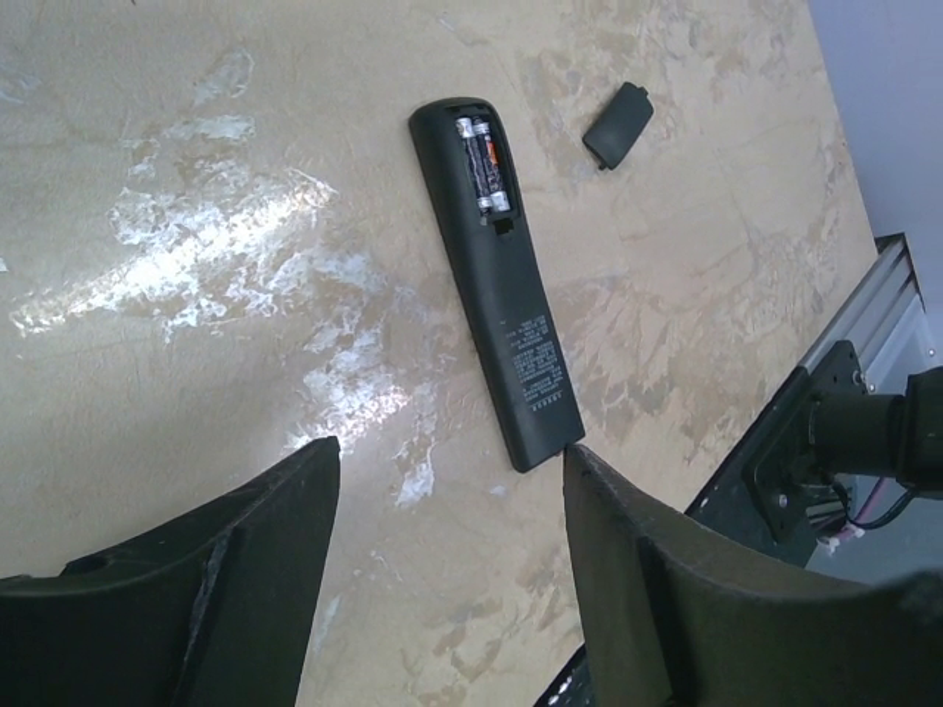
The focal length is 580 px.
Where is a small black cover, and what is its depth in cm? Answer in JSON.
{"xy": [621, 124], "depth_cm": 34.5}
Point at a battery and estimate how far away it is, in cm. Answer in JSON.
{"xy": [482, 131], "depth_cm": 27.1}
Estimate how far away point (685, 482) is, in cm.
38.2
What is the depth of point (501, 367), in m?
0.279
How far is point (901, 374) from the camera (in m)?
0.588
